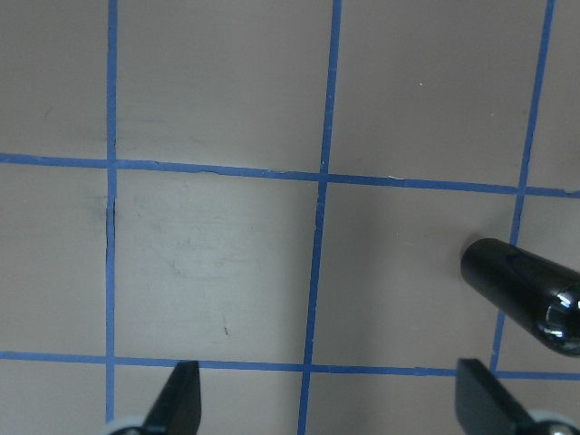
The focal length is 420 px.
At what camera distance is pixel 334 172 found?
1.610 feet

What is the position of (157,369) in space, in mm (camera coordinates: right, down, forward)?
(-169, 188, 517)

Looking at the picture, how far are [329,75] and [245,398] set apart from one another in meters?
0.405

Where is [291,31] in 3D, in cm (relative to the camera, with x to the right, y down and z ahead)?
(-0.3, -20.5, 46.3)

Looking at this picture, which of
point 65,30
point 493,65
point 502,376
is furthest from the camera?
point 502,376

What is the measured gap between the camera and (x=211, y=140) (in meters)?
0.477

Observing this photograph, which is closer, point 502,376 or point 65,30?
point 65,30

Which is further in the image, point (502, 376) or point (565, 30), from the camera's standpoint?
point (502, 376)

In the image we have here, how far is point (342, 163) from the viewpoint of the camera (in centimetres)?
48.9

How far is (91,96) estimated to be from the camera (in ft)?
1.518

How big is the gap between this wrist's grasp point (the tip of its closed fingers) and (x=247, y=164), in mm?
351

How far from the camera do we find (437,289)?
0.520 m

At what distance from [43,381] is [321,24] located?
537mm

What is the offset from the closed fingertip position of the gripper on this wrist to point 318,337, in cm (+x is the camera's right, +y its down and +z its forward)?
(1.9, 9.2, 36.1)

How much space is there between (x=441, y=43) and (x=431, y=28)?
2.0 cm

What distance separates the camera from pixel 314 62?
0.470 m

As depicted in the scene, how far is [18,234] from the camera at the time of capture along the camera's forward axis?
1.579 ft

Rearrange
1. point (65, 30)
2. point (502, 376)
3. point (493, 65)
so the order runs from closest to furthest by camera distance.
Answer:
point (65, 30)
point (493, 65)
point (502, 376)

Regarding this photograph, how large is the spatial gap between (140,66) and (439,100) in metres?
0.340

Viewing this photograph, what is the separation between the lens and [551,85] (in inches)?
19.21

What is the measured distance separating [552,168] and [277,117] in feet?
1.100

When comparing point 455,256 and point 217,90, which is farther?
point 455,256

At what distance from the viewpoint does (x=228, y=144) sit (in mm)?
479

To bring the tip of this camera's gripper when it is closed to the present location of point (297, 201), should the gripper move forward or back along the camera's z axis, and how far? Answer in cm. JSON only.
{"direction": "forward", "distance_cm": 33.3}

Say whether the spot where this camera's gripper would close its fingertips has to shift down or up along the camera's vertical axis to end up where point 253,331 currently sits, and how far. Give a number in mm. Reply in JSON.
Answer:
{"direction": "down", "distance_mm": 82}

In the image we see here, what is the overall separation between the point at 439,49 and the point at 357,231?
22.8 centimetres

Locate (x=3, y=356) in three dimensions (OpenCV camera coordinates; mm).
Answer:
(-351, 169, 503)
